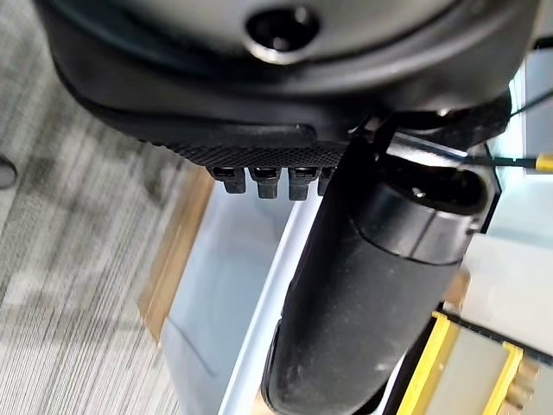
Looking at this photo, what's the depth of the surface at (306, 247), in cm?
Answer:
7 cm or so.
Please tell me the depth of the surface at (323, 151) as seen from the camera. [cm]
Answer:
That's 8 cm.
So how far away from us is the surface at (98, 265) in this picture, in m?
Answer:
0.56 m, roughly.
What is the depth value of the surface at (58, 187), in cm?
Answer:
Roughly 49 cm from the viewpoint.
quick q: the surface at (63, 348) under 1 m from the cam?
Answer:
yep
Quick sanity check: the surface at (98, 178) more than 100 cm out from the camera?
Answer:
nope
